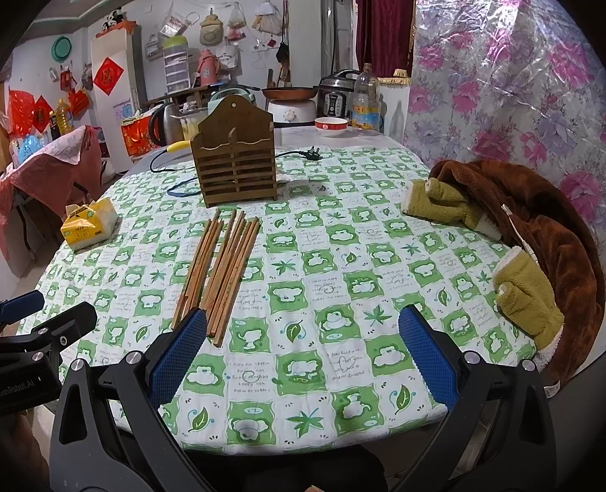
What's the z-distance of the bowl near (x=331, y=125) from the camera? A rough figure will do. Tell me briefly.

It's about 735mm away.

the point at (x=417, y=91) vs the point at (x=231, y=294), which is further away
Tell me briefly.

Farther: the point at (x=417, y=91)

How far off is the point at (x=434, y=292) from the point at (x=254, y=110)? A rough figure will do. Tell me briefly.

My estimate is 414mm.

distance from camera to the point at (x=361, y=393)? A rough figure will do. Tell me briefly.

About 176mm from the camera.

